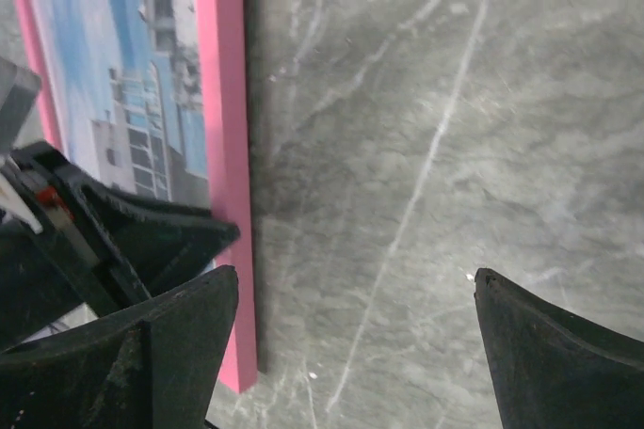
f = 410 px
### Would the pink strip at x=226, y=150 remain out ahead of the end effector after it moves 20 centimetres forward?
nope

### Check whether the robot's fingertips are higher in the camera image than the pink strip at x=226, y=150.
nope

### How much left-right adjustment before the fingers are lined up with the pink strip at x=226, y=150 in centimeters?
left 9.6

